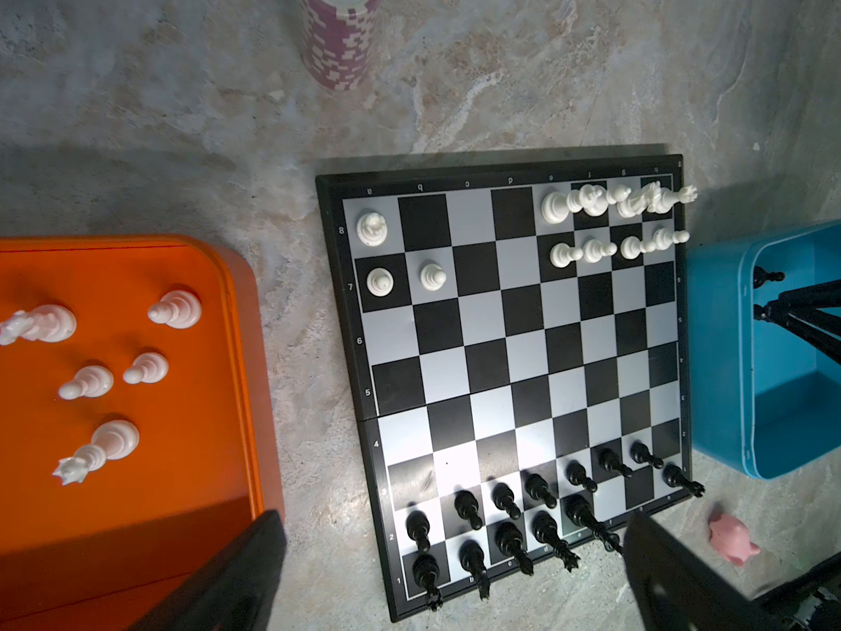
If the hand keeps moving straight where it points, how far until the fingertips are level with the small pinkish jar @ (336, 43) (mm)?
155 millimetres

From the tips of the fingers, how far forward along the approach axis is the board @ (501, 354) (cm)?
15.4 centimetres

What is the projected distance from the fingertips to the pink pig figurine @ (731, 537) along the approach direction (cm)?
15.5 centimetres

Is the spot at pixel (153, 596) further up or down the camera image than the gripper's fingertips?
down

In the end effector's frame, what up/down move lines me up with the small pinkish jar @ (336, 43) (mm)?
up 125 millimetres

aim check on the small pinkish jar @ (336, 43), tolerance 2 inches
no

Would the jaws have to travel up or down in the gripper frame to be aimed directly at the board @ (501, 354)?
down

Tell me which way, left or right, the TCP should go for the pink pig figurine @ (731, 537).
right

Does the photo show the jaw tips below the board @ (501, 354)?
yes

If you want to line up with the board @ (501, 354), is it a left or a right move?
right

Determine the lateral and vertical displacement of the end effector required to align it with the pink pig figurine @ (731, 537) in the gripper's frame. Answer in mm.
right 274 millimetres / down 238 millimetres

